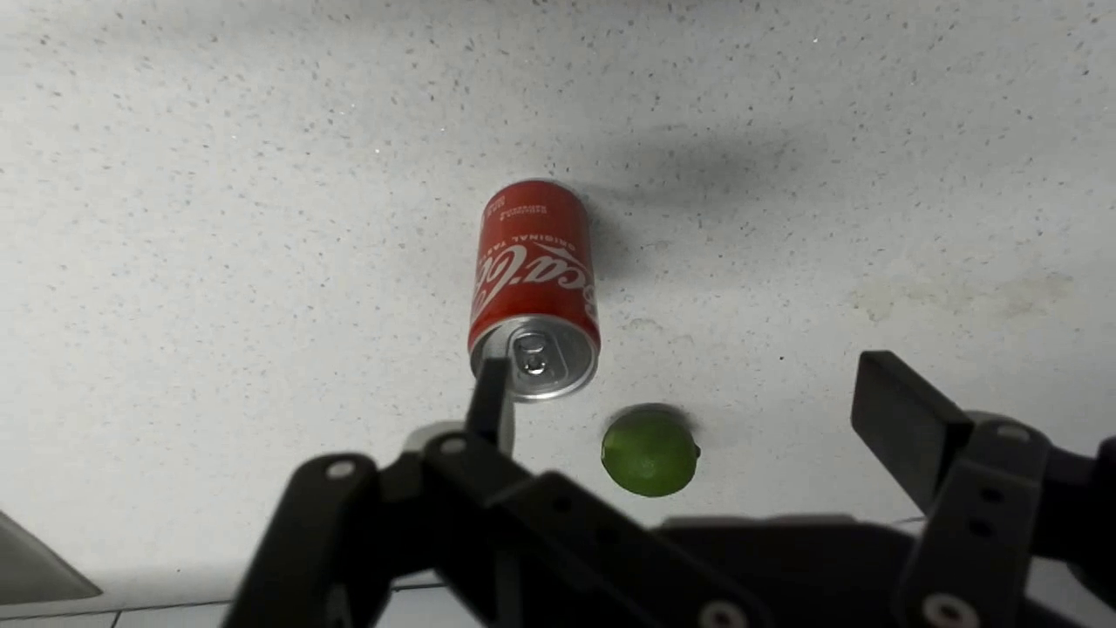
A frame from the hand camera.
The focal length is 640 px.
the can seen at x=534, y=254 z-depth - 11.0 inches.
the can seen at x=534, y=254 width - 2.1 inches.
